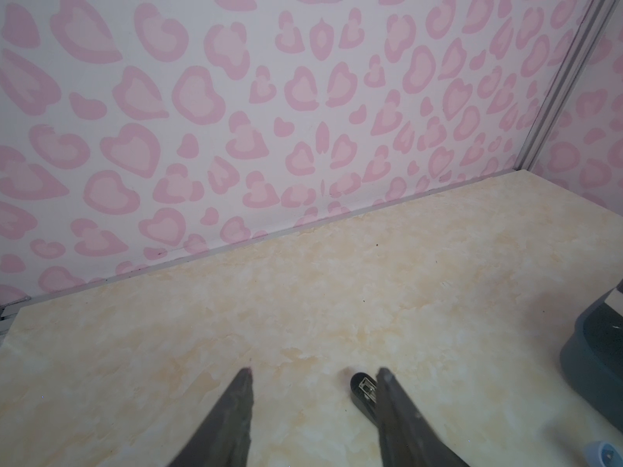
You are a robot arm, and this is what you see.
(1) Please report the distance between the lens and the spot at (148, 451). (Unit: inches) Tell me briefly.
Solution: About 10.8 inches.
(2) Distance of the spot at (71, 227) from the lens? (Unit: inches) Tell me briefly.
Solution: The depth is 16.2 inches.
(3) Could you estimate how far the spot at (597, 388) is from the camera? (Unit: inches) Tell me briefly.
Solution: I'd say 11.1 inches.
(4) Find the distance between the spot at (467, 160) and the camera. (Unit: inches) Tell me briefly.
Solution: Estimated at 25.9 inches.
